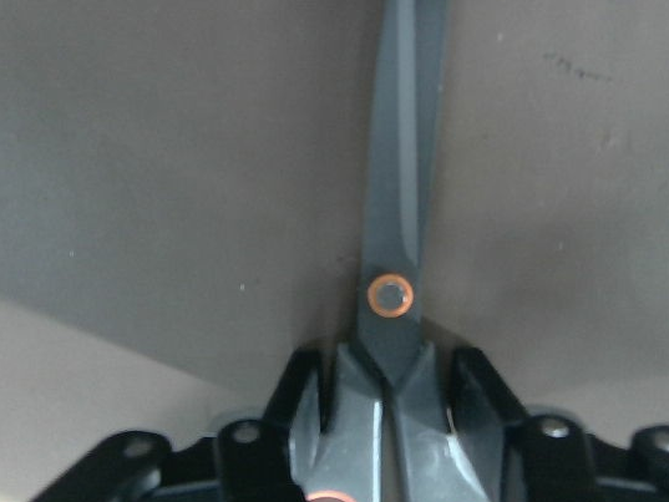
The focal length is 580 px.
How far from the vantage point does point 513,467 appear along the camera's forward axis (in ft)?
0.36

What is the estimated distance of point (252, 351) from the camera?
0.15 meters

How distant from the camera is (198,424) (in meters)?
0.15

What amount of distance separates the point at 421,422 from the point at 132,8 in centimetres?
11.6

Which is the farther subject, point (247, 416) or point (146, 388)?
point (146, 388)

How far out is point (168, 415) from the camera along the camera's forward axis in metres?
0.15

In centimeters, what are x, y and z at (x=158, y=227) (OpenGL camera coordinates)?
(-4.2, 0.6, -13.9)

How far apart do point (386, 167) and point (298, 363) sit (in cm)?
5.2

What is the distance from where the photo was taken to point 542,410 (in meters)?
0.12

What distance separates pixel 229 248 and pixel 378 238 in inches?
1.41

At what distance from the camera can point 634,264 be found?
14.1 cm

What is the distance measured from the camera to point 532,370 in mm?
150

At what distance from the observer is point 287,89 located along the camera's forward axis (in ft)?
0.42

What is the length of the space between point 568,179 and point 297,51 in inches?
2.72

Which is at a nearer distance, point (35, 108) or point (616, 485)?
point (616, 485)

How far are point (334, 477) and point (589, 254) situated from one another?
0.08 metres

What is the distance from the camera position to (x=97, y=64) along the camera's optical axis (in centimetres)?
12.8

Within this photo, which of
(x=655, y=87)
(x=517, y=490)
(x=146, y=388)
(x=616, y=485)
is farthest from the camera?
(x=146, y=388)

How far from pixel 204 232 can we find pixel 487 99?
0.237 feet

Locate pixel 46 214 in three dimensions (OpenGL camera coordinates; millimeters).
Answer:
(-68, 9, -138)

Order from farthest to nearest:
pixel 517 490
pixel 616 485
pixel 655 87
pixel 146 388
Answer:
pixel 146 388
pixel 655 87
pixel 517 490
pixel 616 485

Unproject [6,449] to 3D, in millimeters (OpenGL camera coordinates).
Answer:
(-87, -53, -157)
